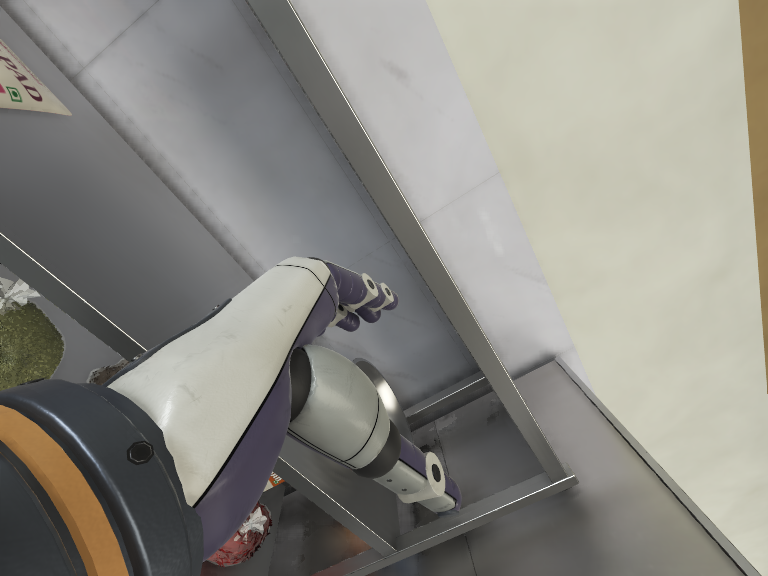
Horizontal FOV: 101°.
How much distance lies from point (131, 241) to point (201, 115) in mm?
305

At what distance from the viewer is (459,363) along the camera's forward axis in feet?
3.185

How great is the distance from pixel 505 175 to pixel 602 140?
0.227 m

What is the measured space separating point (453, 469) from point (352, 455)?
912 millimetres

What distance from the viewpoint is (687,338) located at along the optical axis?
3.296ft

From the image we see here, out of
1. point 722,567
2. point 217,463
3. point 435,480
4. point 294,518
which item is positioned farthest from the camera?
point 294,518

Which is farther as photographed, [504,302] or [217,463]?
[504,302]

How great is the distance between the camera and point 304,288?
116 mm

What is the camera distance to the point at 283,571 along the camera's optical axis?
920mm

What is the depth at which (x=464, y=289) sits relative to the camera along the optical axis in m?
0.862

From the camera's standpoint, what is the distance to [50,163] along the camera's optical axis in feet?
1.495

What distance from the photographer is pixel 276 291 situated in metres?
0.108

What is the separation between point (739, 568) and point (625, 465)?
0.633 feet

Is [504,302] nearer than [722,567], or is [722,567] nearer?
[722,567]

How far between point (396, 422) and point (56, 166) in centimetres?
83.3

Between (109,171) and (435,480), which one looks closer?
(435,480)

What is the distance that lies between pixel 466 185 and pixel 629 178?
1.316ft

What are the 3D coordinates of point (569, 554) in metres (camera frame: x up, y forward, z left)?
(-0.517, 0.620, -0.360)

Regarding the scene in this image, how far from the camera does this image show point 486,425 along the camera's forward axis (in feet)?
3.031

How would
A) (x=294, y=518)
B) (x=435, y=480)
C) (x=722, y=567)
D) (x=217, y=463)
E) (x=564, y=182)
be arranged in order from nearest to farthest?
(x=217, y=463) → (x=435, y=480) → (x=722, y=567) → (x=564, y=182) → (x=294, y=518)

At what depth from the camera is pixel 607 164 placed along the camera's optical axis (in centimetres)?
75.1

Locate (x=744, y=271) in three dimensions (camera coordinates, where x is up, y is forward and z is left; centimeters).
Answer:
(4.7, 91.3, -103.0)

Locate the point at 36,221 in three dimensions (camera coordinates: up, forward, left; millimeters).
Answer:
(82, 396, 430)
